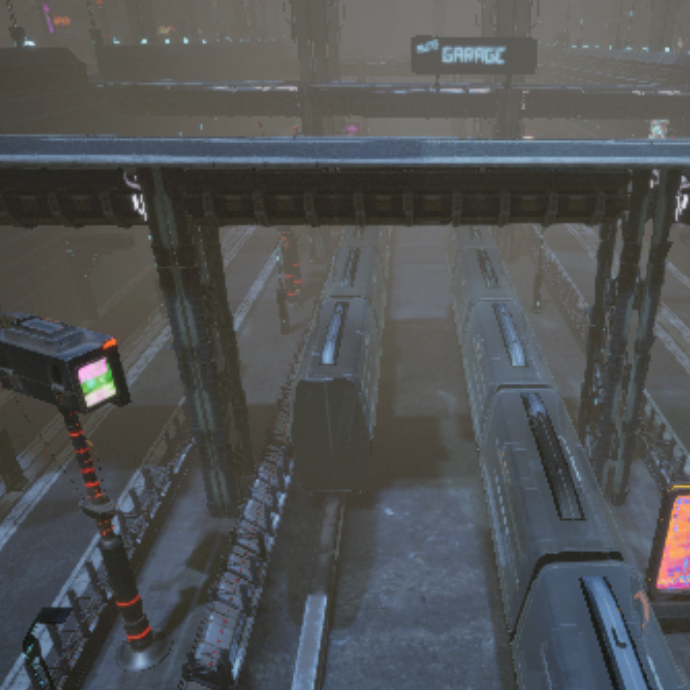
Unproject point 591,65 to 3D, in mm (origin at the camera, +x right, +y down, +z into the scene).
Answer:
(27580, -30719, 72690)

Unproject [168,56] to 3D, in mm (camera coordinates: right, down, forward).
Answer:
(-13976, -23642, 61306)

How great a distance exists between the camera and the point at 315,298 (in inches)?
1751

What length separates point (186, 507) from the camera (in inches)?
973

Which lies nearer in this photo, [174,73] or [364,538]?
[364,538]

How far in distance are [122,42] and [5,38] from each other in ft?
42.2

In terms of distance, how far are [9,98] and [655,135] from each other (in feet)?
141

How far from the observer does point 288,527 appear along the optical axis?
77.7 feet

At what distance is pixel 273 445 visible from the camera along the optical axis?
88.1ft

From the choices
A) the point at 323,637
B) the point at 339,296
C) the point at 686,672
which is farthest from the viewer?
the point at 339,296

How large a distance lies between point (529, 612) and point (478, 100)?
3876cm

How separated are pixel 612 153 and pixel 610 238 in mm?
3801

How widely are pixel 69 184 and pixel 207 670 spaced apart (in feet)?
42.9

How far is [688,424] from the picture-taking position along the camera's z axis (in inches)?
1063

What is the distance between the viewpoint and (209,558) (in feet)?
72.2

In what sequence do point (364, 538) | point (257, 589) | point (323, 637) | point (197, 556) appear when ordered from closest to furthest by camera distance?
1. point (323, 637)
2. point (257, 589)
3. point (197, 556)
4. point (364, 538)

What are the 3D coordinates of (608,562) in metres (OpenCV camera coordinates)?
(5.77, 4.79, 13.38)

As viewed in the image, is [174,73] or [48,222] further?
[174,73]

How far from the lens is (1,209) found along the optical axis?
19.6 meters

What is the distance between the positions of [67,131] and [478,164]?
32415 mm

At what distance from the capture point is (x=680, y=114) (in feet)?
145

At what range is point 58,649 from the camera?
737 inches
